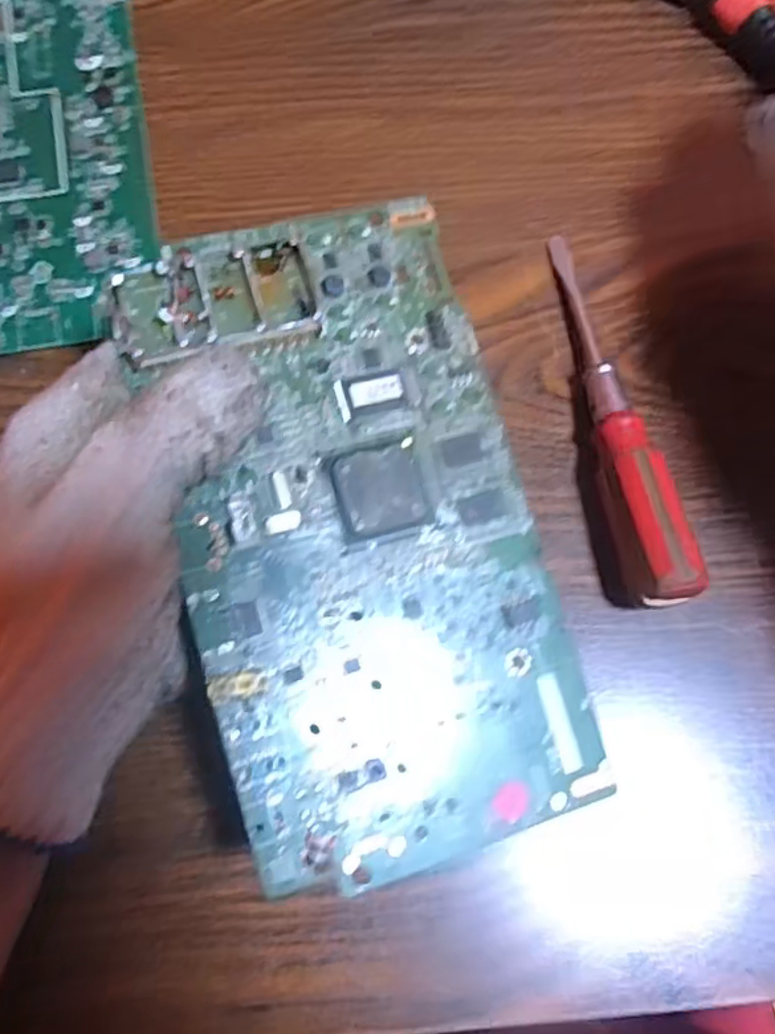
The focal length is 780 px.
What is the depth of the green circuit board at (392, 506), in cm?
22.1
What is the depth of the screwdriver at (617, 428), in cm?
26.7
